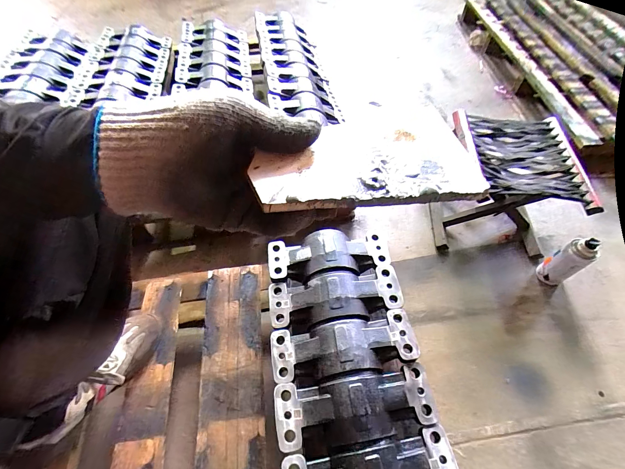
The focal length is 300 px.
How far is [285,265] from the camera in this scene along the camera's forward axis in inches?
22.68

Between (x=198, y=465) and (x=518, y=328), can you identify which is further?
(x=518, y=328)

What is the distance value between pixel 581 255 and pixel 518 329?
218 millimetres

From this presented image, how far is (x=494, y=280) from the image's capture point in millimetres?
775

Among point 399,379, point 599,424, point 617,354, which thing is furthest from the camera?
point 617,354

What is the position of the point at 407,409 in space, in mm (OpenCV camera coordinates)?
(140, 257, 437)

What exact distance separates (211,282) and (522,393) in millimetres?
700

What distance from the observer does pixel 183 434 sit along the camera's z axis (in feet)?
1.953

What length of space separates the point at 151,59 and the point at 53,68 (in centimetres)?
32.1

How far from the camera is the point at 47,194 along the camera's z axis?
235 millimetres

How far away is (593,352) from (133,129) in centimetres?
93.7

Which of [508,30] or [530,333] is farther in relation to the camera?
[508,30]

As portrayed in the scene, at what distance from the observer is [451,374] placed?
65.4cm

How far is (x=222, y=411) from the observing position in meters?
0.509

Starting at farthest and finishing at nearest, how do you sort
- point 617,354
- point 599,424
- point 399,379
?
point 617,354 → point 599,424 → point 399,379

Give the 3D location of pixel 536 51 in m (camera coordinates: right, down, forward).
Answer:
(0.905, -0.739, 1.209)

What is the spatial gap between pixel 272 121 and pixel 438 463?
0.477 meters

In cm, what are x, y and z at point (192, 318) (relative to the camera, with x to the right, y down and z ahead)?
(-28.8, 20.1, 71.4)

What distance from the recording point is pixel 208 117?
0.611ft

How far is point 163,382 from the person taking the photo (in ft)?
1.764

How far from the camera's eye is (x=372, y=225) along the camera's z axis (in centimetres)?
89.3

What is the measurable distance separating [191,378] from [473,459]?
584 mm
